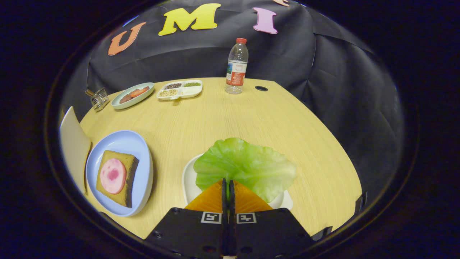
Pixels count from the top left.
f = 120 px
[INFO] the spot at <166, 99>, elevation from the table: 0.000 meters.
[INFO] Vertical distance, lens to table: 0.180 meters.
